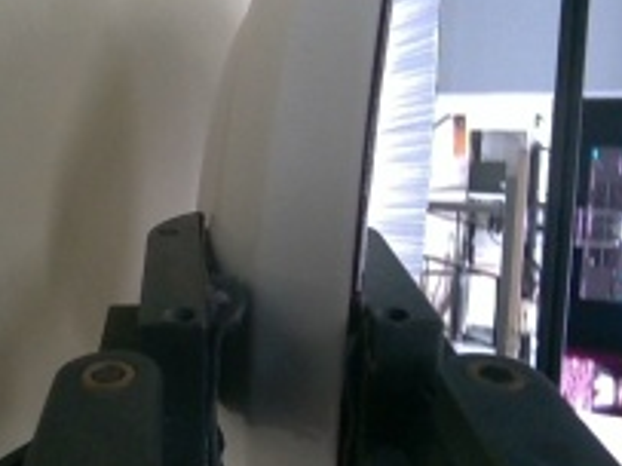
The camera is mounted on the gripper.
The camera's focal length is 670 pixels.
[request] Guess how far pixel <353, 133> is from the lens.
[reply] Approx. 7.9cm.
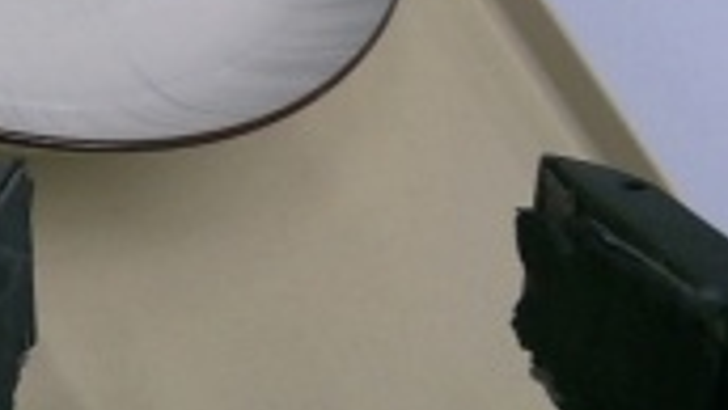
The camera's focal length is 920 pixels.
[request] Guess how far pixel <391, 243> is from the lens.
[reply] Approx. 20.5cm.
